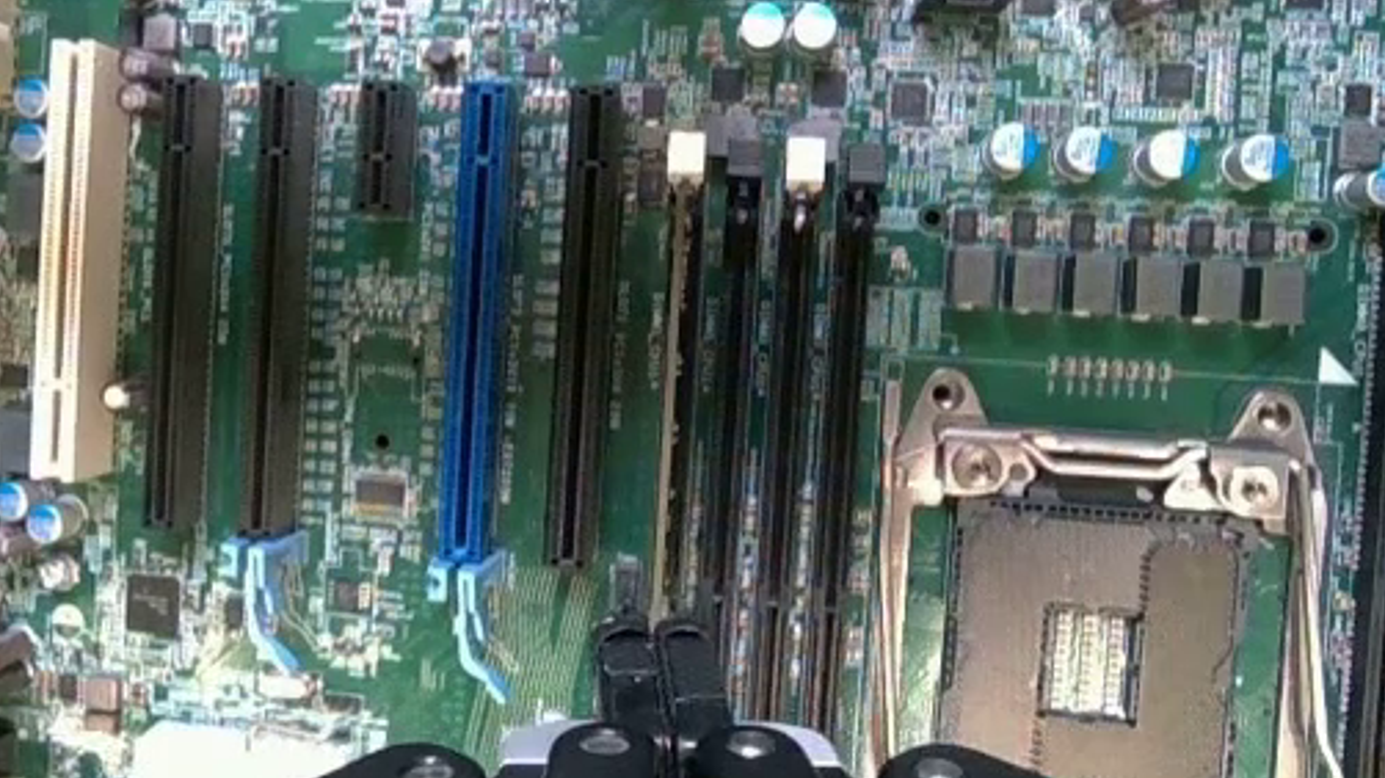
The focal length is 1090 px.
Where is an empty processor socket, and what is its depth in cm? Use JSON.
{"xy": [1093, 641], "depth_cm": 19.6}
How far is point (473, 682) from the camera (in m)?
0.216
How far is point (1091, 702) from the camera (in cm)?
19.6
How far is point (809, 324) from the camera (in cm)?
20.2
